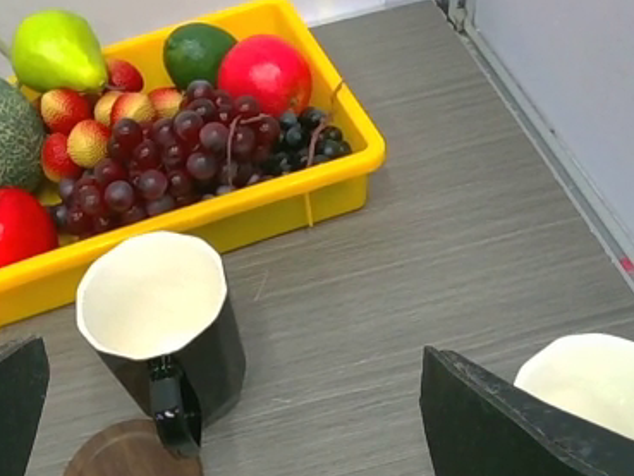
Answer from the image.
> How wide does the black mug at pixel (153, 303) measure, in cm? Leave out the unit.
7.4
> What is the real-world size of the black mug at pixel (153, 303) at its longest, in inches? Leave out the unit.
4.7
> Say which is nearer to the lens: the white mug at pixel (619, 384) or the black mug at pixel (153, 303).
white mug
